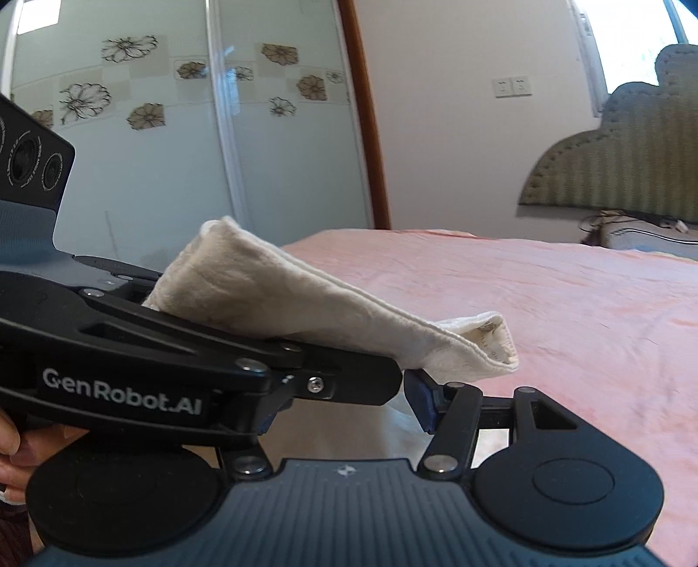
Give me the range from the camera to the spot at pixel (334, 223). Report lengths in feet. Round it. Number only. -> 5
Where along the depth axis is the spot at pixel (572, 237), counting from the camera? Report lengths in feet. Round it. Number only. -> 4
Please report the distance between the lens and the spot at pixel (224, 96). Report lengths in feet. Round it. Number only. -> 3
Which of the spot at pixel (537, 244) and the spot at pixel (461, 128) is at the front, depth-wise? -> spot at pixel (537, 244)
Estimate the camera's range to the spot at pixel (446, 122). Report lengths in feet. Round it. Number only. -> 5
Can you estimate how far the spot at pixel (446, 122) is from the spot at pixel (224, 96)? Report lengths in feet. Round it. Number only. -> 3
